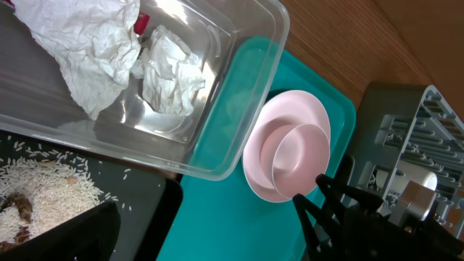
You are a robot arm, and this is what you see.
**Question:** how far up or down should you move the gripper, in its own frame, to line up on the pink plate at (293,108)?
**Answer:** 6.8 centimeters down

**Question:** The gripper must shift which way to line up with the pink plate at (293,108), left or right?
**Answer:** right

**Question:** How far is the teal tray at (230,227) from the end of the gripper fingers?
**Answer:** roughly 30.8 centimeters

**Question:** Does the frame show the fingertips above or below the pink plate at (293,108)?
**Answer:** below

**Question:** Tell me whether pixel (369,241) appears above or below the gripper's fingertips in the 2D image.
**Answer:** below

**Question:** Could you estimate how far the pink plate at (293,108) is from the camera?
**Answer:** roughly 39.6 centimeters

